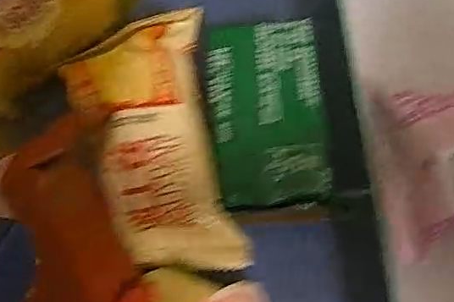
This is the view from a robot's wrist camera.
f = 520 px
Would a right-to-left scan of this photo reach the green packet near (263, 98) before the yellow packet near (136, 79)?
Yes.
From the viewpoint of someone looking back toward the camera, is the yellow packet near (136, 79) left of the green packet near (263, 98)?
No.
